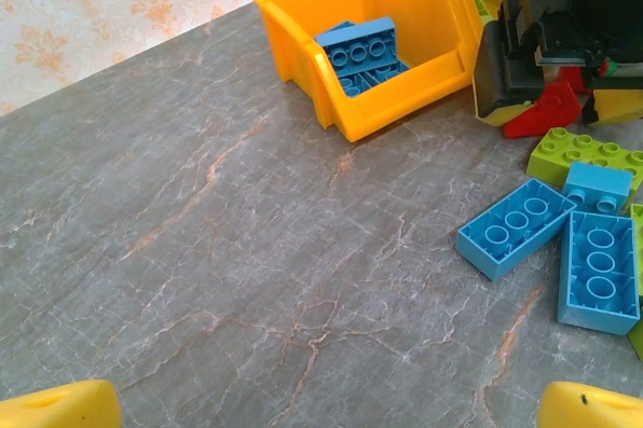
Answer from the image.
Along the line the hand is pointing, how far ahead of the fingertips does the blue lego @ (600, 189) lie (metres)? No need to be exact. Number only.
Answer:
0.16
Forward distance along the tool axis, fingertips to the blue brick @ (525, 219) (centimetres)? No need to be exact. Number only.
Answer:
16
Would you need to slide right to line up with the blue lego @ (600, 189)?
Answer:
yep
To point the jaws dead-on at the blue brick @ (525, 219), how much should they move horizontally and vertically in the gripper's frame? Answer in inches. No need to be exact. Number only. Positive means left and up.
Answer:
[-5, -1]
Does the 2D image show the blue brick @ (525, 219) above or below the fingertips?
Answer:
above
